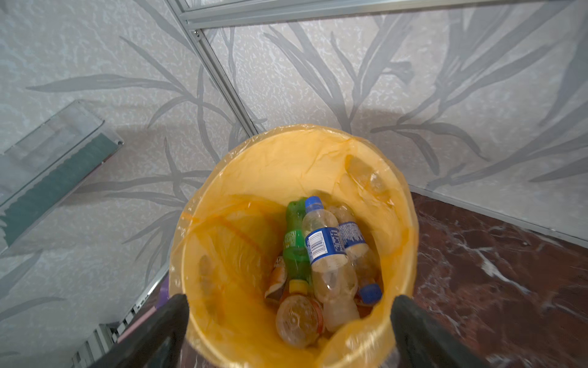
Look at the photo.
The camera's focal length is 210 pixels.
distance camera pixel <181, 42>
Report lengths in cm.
I'd say 53.3 cm.
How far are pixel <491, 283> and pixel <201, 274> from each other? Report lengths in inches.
19.5 in
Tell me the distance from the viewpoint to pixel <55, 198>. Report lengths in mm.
Its depth is about 371 mm.
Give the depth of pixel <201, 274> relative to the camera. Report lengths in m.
0.253 m from the camera.
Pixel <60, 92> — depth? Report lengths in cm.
That's 40.6 cm.
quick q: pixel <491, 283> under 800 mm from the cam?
yep
